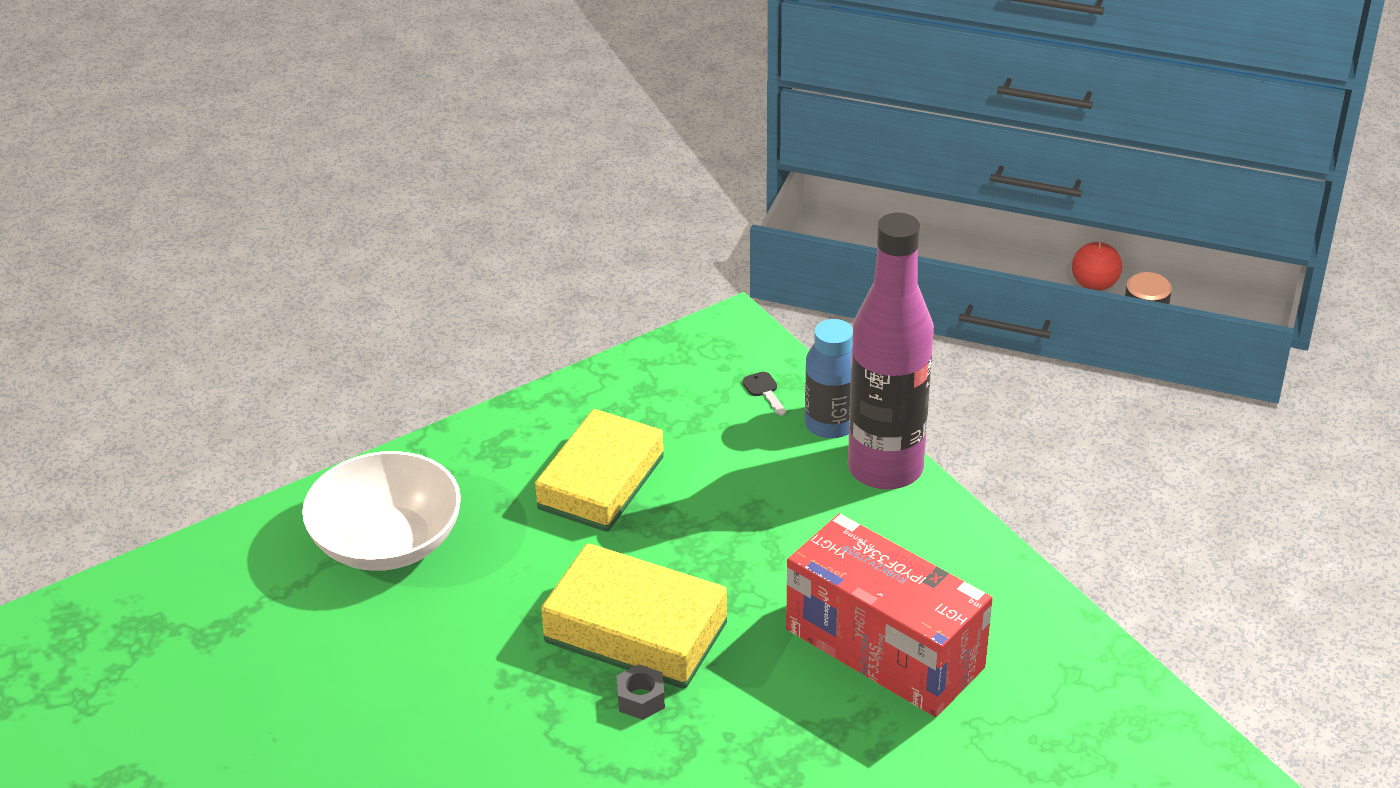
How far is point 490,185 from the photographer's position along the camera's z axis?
11.841 feet

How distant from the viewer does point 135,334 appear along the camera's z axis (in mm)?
3315

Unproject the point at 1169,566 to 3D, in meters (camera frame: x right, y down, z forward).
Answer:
(0.639, 0.235, 2.893)

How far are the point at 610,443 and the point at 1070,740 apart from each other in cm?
42.7

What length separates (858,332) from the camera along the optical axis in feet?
5.157

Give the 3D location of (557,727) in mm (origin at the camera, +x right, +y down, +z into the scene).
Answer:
(-99, 231, 1471)

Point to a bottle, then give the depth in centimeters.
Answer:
[829, 379], 165.6 centimeters

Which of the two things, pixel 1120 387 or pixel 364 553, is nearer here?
pixel 364 553

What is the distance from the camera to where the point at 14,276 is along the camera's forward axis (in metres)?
3.435

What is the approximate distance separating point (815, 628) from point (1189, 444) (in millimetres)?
1693

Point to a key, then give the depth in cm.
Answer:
(764, 388), 173.9 cm

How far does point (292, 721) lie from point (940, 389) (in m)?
1.837

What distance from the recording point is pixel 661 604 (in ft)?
4.949

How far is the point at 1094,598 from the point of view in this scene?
284.9cm

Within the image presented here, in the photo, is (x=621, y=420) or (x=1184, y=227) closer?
(x=621, y=420)

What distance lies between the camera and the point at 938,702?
1.462m

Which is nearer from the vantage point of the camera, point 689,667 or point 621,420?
point 689,667

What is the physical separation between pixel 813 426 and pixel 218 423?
1.663m

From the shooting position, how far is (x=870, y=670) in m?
1.493
